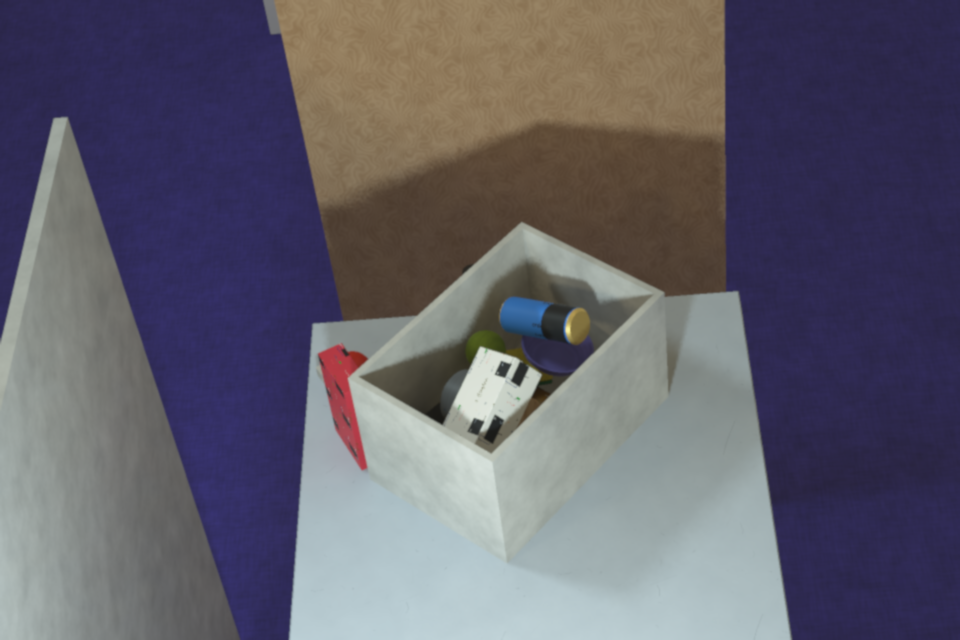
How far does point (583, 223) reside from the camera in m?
3.22

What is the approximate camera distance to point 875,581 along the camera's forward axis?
11.924ft

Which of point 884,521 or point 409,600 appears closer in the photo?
point 409,600

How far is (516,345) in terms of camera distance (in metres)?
2.87

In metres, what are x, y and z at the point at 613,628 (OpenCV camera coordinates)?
(0.179, 0.414, 2.491)

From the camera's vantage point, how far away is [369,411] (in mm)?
2578

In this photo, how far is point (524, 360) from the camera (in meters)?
2.75

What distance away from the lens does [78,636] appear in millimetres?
2523

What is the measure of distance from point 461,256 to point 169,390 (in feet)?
3.81

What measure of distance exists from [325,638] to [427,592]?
154 mm

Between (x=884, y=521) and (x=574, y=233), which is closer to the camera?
(x=574, y=233)

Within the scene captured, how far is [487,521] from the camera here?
8.346ft

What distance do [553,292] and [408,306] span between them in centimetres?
62.4

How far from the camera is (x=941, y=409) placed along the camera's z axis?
392.3cm

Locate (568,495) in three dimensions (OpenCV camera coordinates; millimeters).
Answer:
(126, 250, 2646)

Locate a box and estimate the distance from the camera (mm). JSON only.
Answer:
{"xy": [492, 399], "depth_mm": 2498}

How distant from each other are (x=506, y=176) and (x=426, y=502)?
72.2 cm
